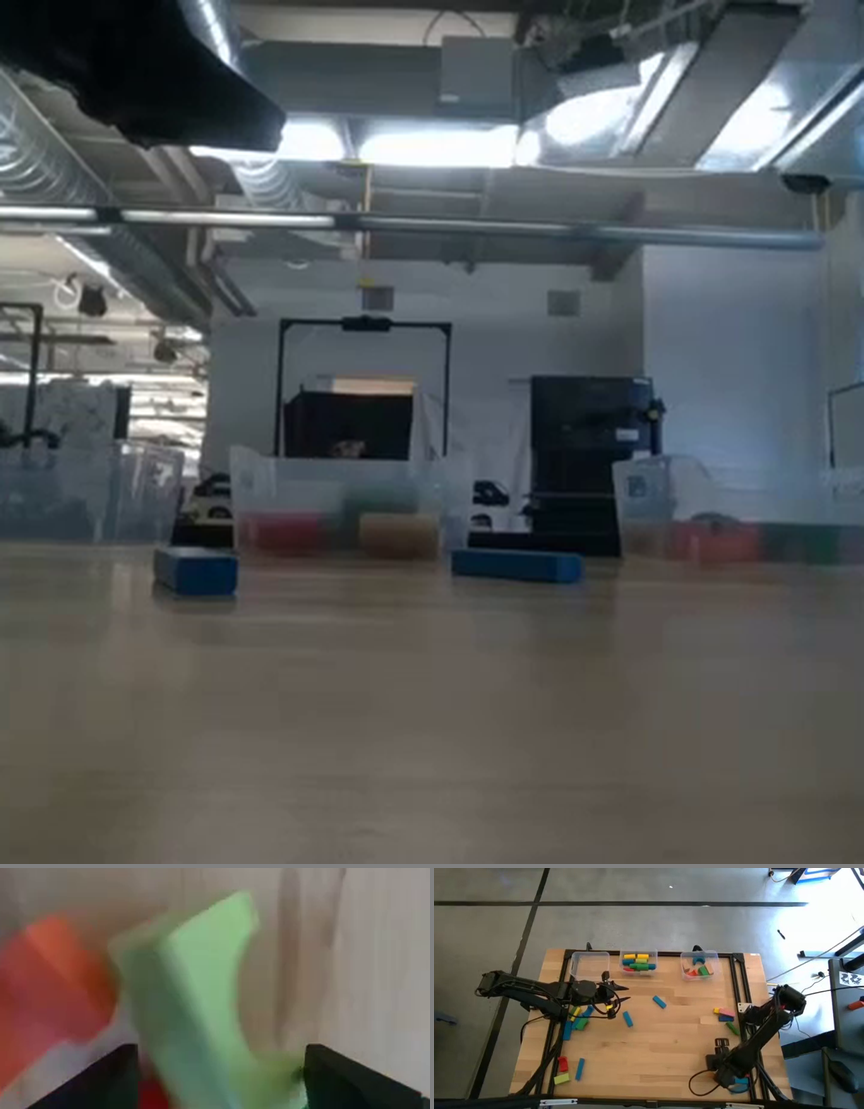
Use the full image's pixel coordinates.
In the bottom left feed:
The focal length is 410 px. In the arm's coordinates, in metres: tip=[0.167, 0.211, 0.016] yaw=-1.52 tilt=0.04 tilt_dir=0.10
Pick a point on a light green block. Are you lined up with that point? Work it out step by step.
Light green block: pixel (198, 1036)
Spot straight below the gripper: (227, 1064)
Gap right in the picture: about -0.008 m
Gap up in the picture: about 0.015 m
Picture right, in the arm's axes = (cos(yaw), sin(yaw)) = (cos(-1.52), sin(-1.52)) = (0.051, -0.999)
Picture up, in the arm's axes = (-sin(yaw), cos(yaw)) = (0.999, 0.051)
Move = gap right * picture right + gap up * picture up = -0.008 * (0.051, -0.999) + 0.015 * (0.999, 0.051) = (0.015, 0.009) m
New position = tip + move = (0.167, 0.211) + (0.015, 0.009) = (0.182, 0.220) m
Distance to move = sqrt(0.015^2 + 0.009^2) = 0.017 m
Lined up (within 0.02 m)? 0.017 < 0.02, so yes
